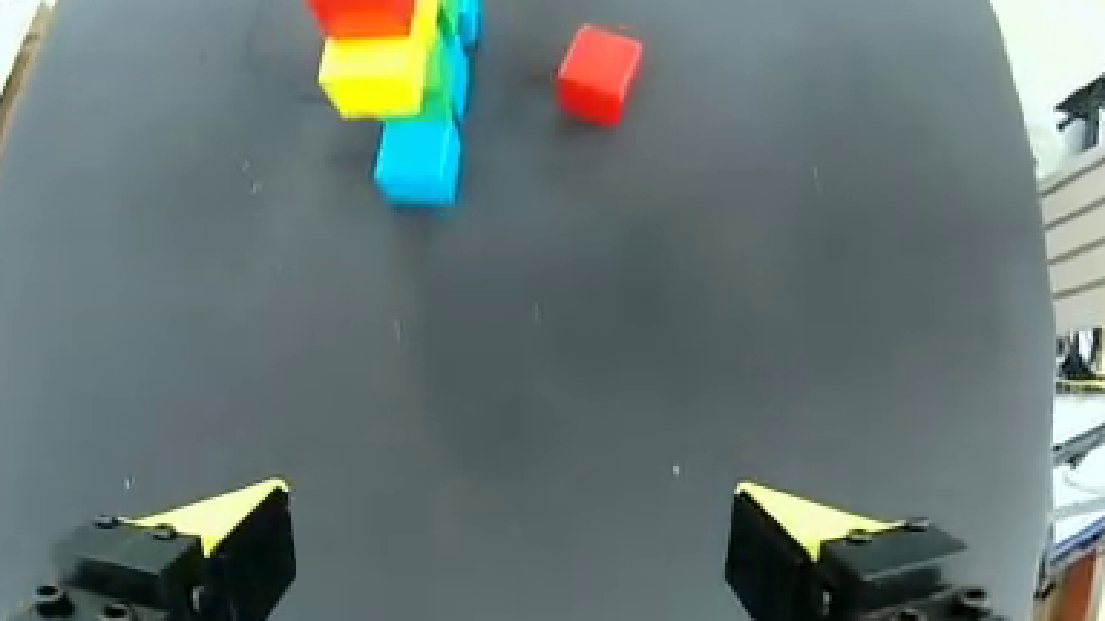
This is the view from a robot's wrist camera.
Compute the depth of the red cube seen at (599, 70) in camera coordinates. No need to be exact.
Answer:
Depth: 25 cm.
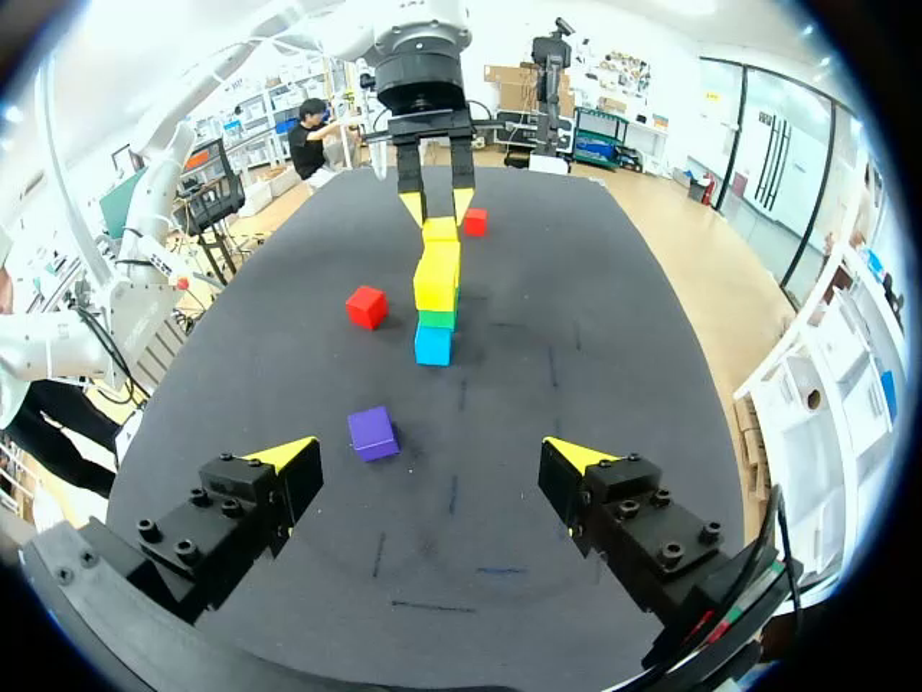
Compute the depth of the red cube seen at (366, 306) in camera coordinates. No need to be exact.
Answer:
Depth: 30 cm.
